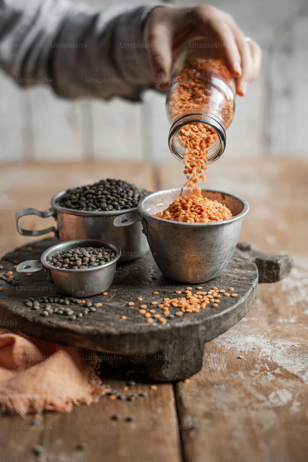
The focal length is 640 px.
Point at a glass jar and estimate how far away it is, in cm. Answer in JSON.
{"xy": [200, 96], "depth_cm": 53.3}
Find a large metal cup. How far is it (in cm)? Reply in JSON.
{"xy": [188, 238], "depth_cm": 50.8}
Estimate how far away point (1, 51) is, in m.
0.783
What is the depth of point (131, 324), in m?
0.477
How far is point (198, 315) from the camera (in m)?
0.486
